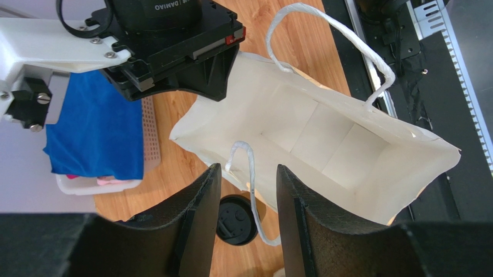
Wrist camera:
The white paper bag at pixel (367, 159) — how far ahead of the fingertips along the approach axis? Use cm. Around 17.8 cm forward.
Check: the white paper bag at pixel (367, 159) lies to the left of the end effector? Nope
